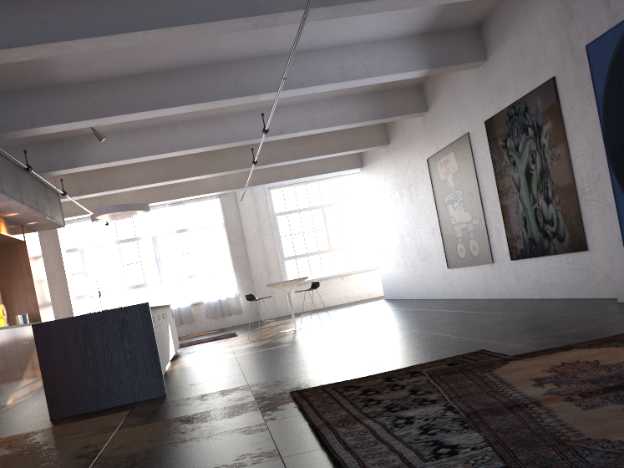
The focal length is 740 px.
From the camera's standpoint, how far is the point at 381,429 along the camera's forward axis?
382cm

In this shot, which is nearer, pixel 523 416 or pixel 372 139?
pixel 523 416

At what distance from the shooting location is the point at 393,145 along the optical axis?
1617cm

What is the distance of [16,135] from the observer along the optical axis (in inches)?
391

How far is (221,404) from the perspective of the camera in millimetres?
6057

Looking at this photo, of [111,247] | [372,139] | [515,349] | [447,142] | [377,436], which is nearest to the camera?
[377,436]

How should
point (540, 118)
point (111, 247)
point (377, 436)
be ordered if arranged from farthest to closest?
1. point (111, 247)
2. point (540, 118)
3. point (377, 436)

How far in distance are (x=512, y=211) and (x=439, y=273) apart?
3.99 m

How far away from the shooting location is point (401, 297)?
17.7m

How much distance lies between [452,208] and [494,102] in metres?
2.83

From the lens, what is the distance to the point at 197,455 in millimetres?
4204

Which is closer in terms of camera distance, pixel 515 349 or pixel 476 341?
pixel 515 349

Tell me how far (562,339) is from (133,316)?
4123mm

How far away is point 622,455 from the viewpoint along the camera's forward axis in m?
2.60

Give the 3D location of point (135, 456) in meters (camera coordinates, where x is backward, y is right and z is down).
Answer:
(-4.52, -1.09, 1.37)

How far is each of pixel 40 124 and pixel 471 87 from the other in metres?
6.22

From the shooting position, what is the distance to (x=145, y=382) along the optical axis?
740 cm

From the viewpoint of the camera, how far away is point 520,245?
34.7 feet

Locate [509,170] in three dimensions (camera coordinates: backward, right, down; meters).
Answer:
(-10.52, 2.81, -0.90)

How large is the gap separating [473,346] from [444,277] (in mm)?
7715

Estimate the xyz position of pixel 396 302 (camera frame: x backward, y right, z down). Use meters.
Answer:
(-16.48, 1.89, 1.55)

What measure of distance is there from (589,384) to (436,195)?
10.1 m

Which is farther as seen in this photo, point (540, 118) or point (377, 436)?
point (540, 118)
